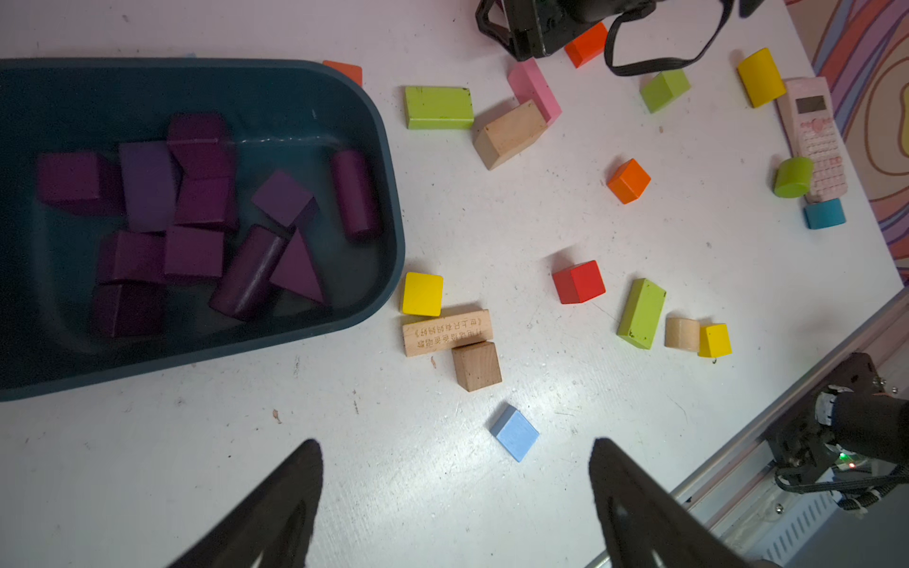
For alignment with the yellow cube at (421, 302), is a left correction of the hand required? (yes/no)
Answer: yes
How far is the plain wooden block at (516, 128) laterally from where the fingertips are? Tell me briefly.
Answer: Close to 5.3 cm to the right.
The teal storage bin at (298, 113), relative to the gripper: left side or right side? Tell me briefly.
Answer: My answer: left.
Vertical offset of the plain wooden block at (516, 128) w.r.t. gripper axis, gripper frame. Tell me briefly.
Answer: That's 7.1 cm up, gripper frame.
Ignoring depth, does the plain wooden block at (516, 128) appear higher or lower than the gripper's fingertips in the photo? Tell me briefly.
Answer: The plain wooden block at (516, 128) is higher in the photo.
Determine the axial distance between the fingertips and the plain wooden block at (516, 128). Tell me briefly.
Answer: About 24.5 cm along the axis.
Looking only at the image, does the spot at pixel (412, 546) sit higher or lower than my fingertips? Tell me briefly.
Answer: The spot at pixel (412, 546) is lower in the image.
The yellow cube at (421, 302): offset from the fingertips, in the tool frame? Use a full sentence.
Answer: Move the gripper 2.6 cm to the left, 3.6 cm down and 14.5 cm forward.
